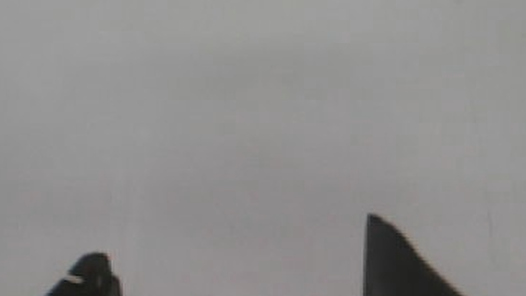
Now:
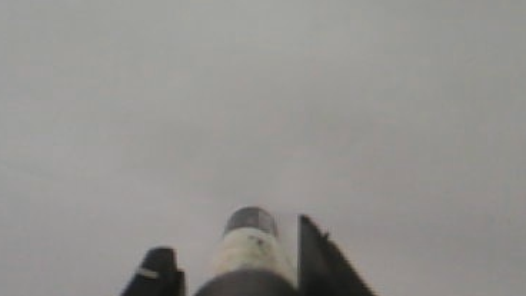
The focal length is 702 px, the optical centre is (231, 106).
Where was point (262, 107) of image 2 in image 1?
out of view
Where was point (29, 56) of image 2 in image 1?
out of view
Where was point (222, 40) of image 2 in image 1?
out of view
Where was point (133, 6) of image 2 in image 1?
out of view
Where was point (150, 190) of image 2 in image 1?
out of view
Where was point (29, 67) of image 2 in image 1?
out of view
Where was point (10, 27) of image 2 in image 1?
out of view
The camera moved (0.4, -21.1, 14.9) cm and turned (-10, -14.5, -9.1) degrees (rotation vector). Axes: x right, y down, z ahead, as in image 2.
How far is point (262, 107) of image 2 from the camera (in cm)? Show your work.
In image 1: out of view, so can't triangulate
Depth by eye ≈ 22.2 cm
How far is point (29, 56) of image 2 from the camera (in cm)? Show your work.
In image 1: out of view, so can't triangulate
Depth by eye ≈ 24.5 cm
